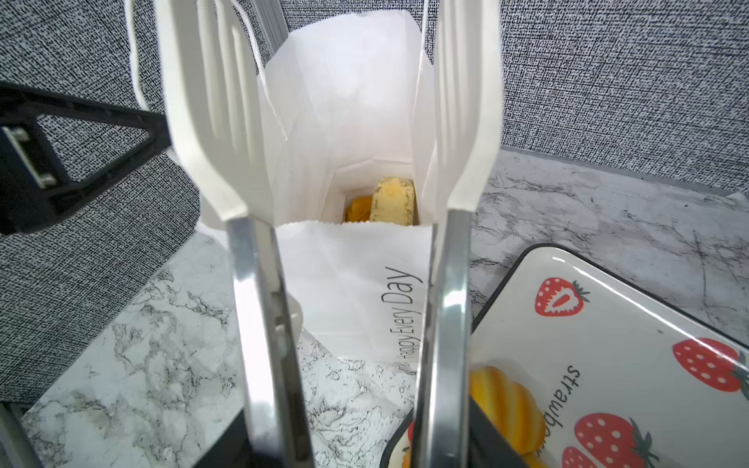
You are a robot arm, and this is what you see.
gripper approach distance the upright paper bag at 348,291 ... 6.9 centimeters
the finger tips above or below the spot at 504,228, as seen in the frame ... below
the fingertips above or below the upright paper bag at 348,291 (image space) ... below
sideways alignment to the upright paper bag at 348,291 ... left 0.8 centimeters
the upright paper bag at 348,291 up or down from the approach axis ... down
